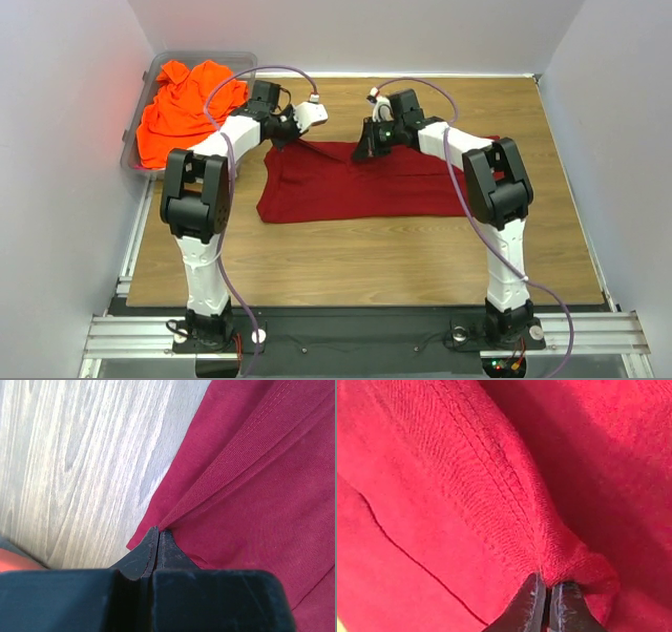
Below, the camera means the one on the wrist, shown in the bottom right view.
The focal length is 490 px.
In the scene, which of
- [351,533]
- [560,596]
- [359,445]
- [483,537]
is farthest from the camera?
[351,533]

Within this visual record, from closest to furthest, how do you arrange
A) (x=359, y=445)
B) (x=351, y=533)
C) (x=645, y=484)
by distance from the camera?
(x=645, y=484) < (x=359, y=445) < (x=351, y=533)

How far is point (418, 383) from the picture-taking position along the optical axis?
16.5 centimetres

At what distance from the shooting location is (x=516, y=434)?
0.156m

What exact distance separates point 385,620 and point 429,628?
4.0 centimetres

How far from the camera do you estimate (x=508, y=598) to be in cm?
19.9

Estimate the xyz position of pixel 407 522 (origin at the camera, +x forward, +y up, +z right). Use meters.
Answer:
(0.239, -0.008, -0.046)

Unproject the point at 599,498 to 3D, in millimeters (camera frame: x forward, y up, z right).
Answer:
(160, 3, 32)

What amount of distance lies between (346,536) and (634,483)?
0.183m

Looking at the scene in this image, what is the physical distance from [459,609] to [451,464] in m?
0.084

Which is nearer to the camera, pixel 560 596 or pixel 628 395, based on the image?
pixel 560 596

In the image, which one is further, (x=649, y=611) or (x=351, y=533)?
(x=351, y=533)

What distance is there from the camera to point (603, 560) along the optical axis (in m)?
0.140

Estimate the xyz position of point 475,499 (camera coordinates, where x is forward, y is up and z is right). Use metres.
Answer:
(0.163, 0.002, -0.009)

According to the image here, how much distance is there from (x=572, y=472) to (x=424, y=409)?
54mm

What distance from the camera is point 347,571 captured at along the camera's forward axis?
0.287 m

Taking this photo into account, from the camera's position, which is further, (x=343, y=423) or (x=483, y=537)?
(x=343, y=423)

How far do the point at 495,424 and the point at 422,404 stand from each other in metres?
0.027

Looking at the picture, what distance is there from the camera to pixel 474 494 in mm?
163

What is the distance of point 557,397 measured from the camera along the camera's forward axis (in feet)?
0.556

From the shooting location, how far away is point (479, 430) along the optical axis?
6.12 inches

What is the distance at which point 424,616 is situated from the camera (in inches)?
9.61
